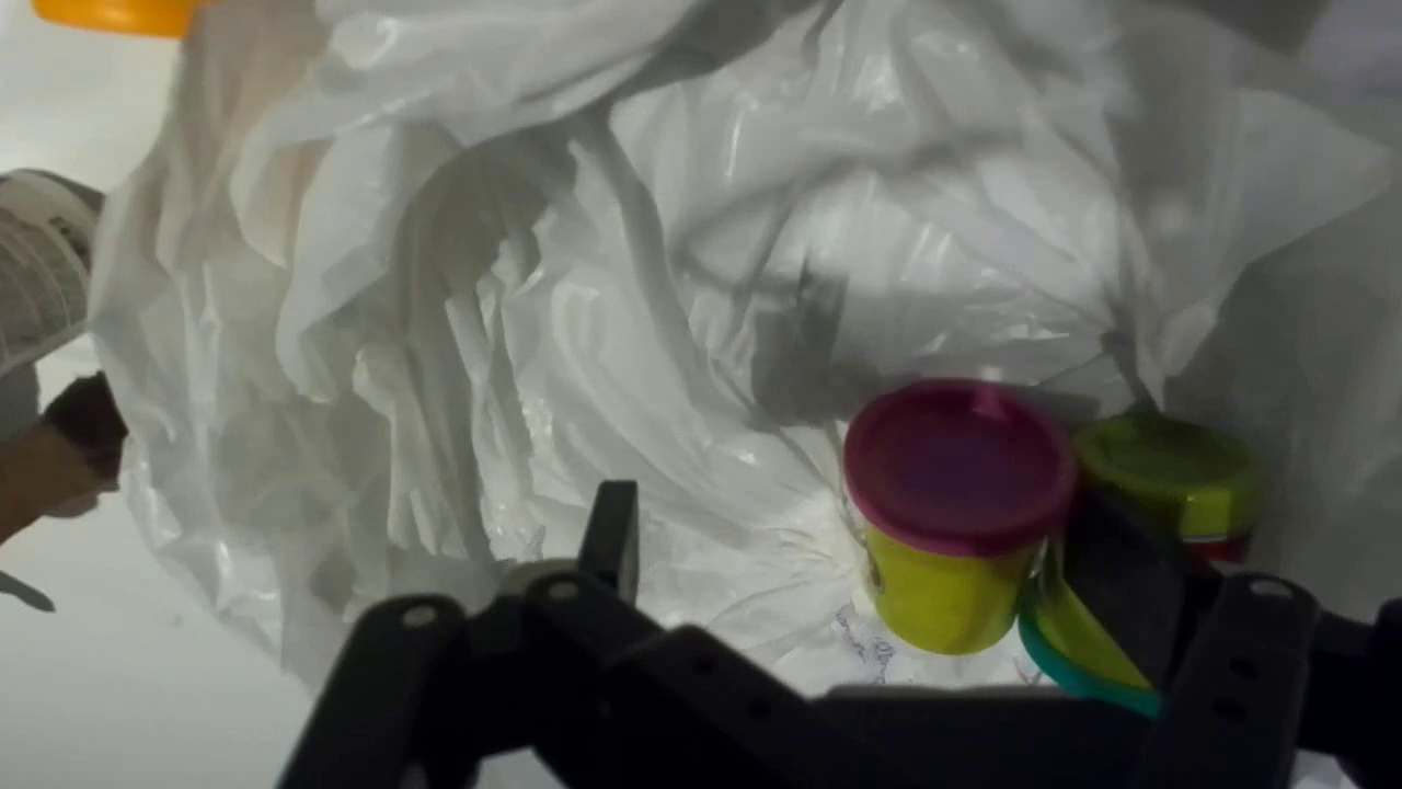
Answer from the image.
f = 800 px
1. To grasp the magenta-lidded tub at (955,521), what opening width is needed in cm? Roughly is fine.
Close to 5 cm.
2. Need depth of the green-lidded tub at (1184,473) from the camera. (in cm) Roughly is fine.
18 cm.
3. Could you estimate how far the teal-edged tub at (1083,648) is from the camera in cm? Roughly is fine.
Estimated at 19 cm.
